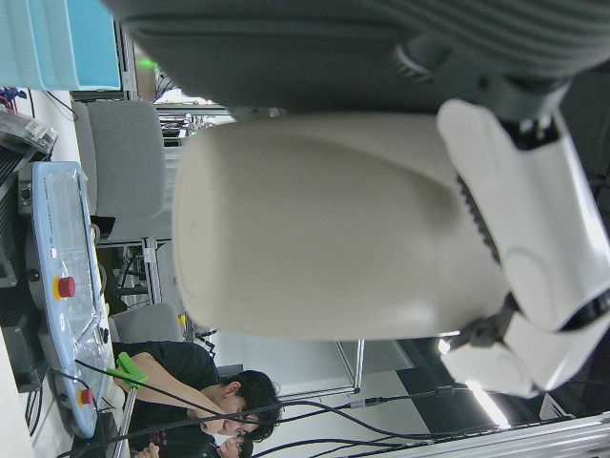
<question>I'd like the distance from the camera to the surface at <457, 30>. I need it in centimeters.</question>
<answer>The camera is 6.1 cm from the surface at <457, 30>.</answer>
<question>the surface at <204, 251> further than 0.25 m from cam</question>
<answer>no</answer>
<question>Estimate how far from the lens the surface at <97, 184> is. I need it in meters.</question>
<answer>The depth is 1.643 m.</answer>
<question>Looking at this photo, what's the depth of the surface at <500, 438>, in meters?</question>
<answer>The surface at <500, 438> sits about 0.708 m away.</answer>
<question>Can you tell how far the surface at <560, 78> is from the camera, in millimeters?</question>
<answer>Looks like 67 mm.</answer>
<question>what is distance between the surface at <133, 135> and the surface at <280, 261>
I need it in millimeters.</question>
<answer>The distance is about 1693 mm.</answer>
